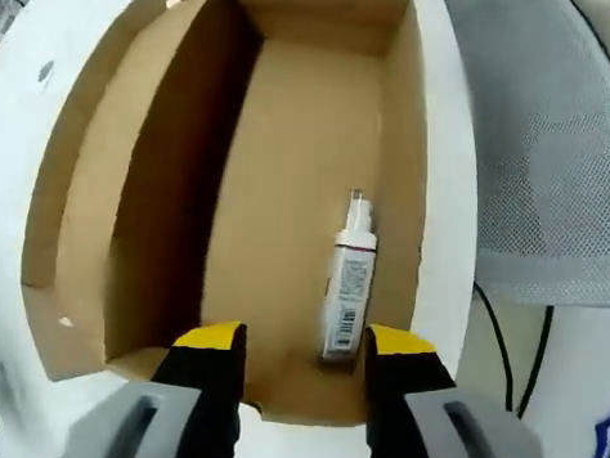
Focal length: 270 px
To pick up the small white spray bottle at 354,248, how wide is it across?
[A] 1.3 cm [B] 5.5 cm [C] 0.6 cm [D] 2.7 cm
D
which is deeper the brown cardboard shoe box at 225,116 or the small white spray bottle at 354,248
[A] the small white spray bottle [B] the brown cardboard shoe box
B
